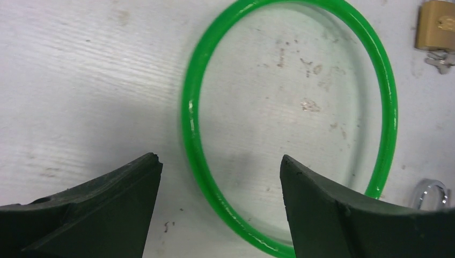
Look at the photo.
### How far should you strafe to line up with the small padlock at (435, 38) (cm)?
right 22.2

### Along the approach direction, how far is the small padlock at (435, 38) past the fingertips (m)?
0.148

